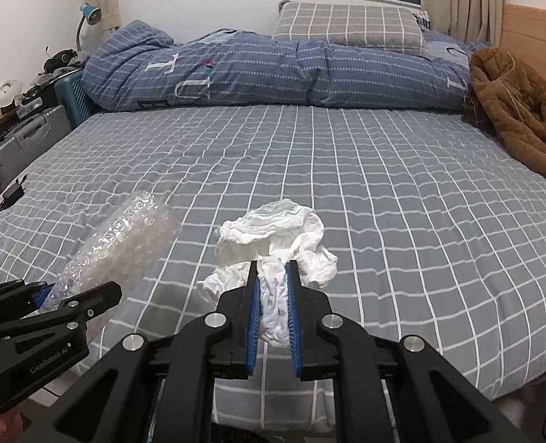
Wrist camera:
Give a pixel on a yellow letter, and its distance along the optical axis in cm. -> yellow letter not found
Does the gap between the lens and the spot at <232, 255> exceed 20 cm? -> nope
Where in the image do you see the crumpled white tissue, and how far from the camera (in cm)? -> <277, 235>, 13 cm
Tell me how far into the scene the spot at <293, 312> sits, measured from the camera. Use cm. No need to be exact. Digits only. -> 8
